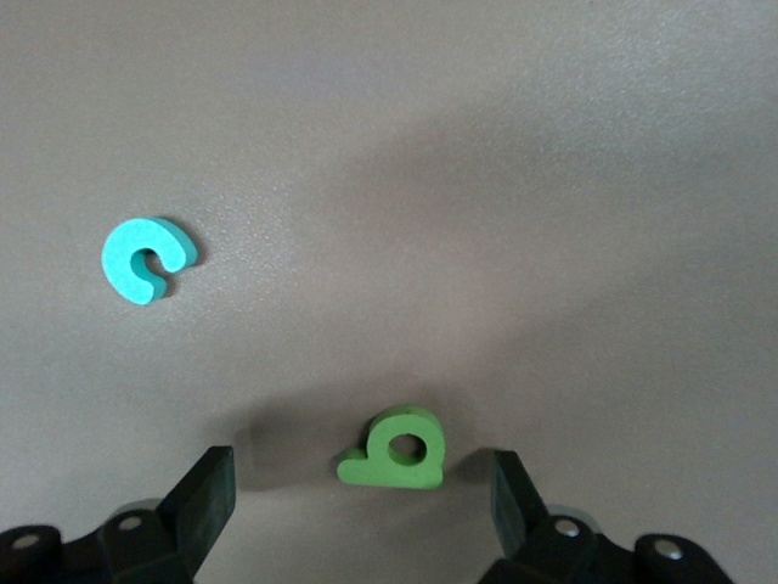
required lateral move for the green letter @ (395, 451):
right
